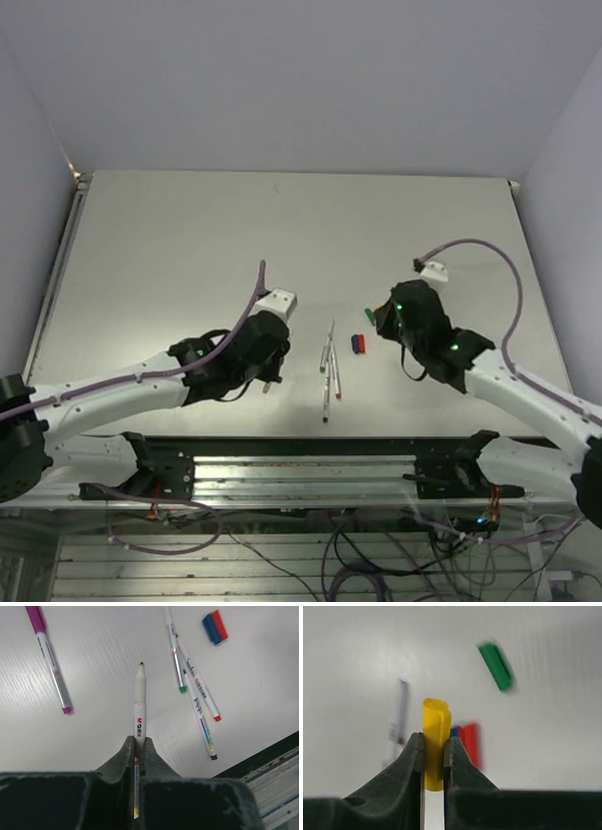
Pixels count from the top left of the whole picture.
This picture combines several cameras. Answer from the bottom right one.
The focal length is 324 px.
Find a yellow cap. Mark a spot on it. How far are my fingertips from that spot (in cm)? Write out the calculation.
Where the fingertips would meet: pixel (446, 740), depth: about 14.9 cm
Yellow cap: pixel (435, 716), depth: about 13.5 cm
Forward = object depth - fingertip depth = 13.5 - 14.9 = -1.4 cm
Right of the fingertips: about -0.4 cm
Down from the fingertips: about -1.2 cm
Distance = sqrt(forward^2 + right^2 + down^2) = sqrt((-1.4)^2 + (-0.4)^2 + (-1.2)^2) = 1.9 cm
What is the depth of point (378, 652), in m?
0.300
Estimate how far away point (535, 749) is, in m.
0.248
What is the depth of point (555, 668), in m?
0.247
